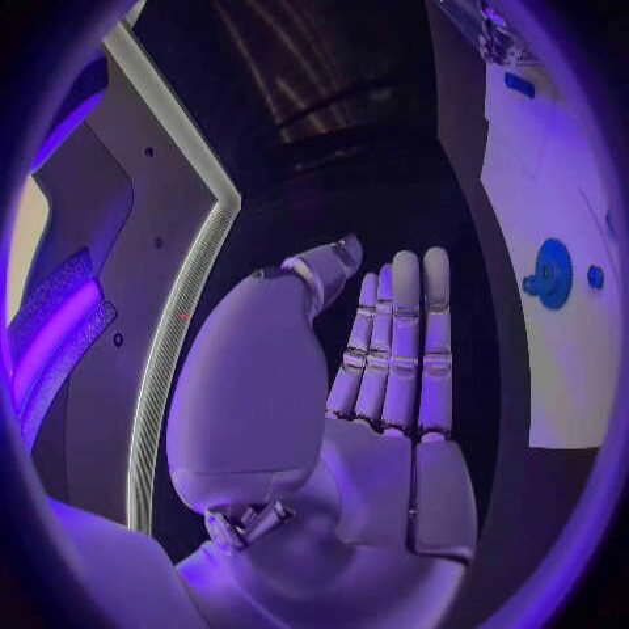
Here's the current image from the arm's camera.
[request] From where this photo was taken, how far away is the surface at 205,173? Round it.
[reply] About 124 centimeters from the camera.
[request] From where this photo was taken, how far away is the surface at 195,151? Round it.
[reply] About 109 centimeters from the camera.
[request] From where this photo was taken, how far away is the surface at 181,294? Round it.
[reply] About 125 centimeters from the camera.
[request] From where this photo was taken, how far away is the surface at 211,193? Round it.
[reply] About 139 centimeters from the camera.
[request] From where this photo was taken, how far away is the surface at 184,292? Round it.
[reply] About 127 centimeters from the camera.
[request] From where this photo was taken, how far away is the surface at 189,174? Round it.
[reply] About 112 centimeters from the camera.
